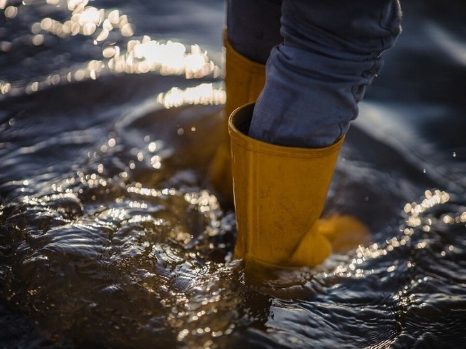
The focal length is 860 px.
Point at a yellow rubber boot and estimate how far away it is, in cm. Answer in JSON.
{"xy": [237, 95], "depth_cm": 131.6}
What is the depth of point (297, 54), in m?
1.037
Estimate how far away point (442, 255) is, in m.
1.271
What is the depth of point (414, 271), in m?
1.236
